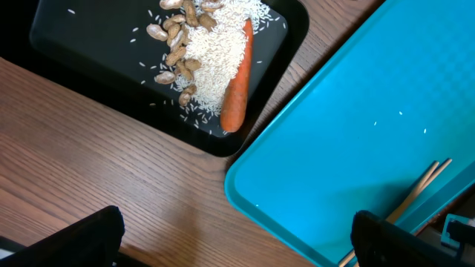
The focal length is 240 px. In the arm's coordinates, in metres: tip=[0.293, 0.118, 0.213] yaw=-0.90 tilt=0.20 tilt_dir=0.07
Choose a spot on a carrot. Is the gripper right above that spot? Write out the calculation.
Carrot: pixel (234, 102)
Going straight down, the gripper lands at: (218, 113)
Gap right in the image ≈ 0.019 m
Gap up in the image ≈ 0.014 m
Image right, in the arm's axes = (cos(yaw), sin(yaw)) = (cos(-0.90), sin(-0.90)) = (0.622, -0.783)
Image up, in the arm's axes = (-sin(yaw), cos(yaw)) = (0.783, 0.622)
Move = gap right * image right + gap up * image up = 0.019 * (0.622, -0.783) + 0.014 * (0.783, 0.622) = (0.023, -0.006) m
Target = tip + move = (0.293, 0.118) + (0.023, -0.006) = (0.316, 0.112) m
Distance to move = sqrt(0.023^2 + (-0.006)^2) = 0.024 m
Lined up (within 0.02 m)? 0.024 >= 0.02, so no
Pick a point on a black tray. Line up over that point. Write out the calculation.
Black tray: pixel (94, 67)
Going straight down, the gripper lands at: (218, 113)
Gap right in the image ≈ -0.139 m
Gap up in the image ≈ 0.052 m
Image right, in the arm's axes = (cos(yaw), sin(yaw)) = (cos(-0.90), sin(-0.90)) = (0.622, -0.783)
Image up, in the arm's axes = (-sin(yaw), cos(yaw)) = (0.783, 0.622)
Move = gap right * image right + gap up * image up = -0.139 * (0.622, -0.783) + 0.052 * (0.783, 0.622) = (-0.046, 0.141) m
Target = tip + move = (0.293, 0.118) + (-0.046, 0.141) = (0.247, 0.259) m
Distance to move = sqrt((-0.046)^2 + 0.141^2) = 0.148 m
Lined up before the move (within 0.02 m)? 0.148 >= 0.02, so no
